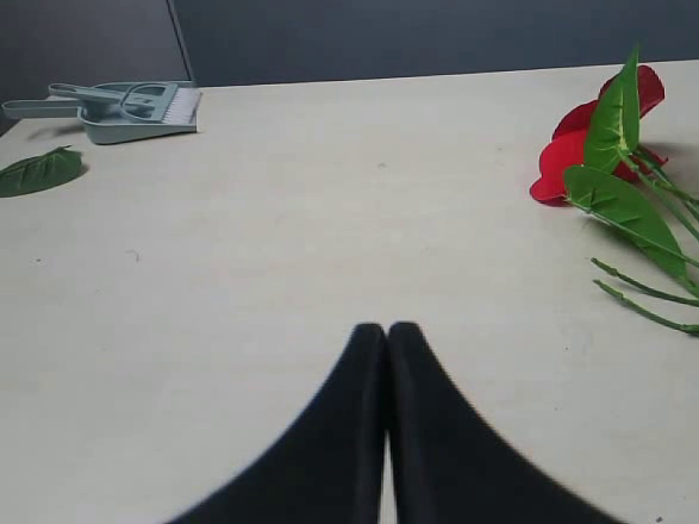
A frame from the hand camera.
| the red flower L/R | Right |
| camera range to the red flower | 17.3 inches |
